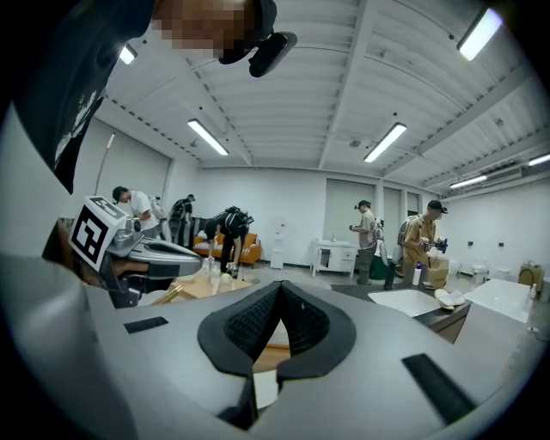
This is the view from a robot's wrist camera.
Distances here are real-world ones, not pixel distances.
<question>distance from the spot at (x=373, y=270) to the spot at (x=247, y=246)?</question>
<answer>3.066 m.</answer>
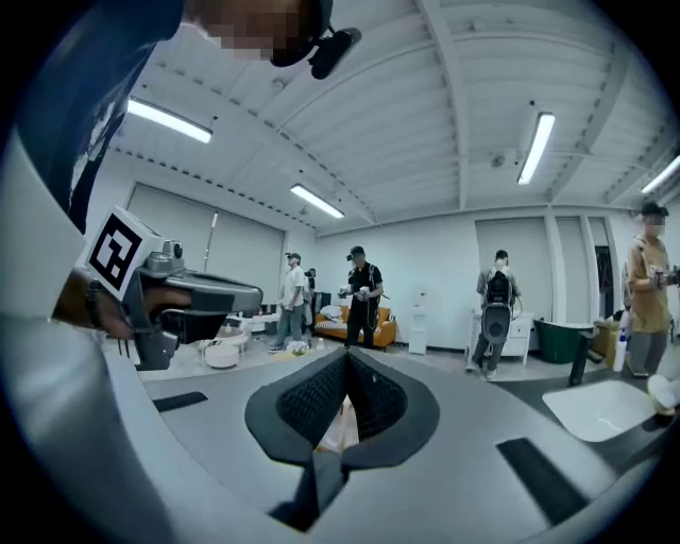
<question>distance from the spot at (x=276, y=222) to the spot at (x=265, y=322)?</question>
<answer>2.393 m.</answer>
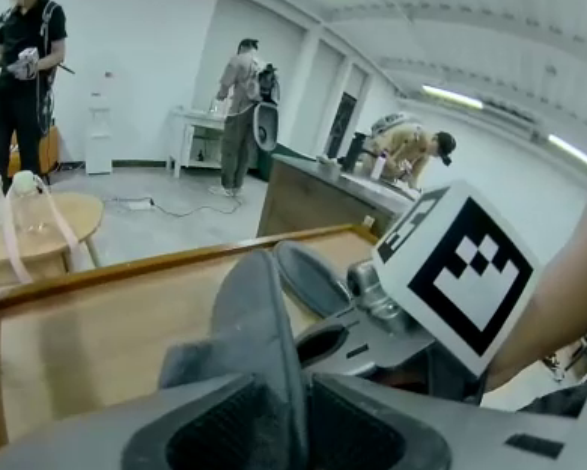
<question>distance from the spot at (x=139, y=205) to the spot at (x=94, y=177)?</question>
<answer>0.968 m.</answer>
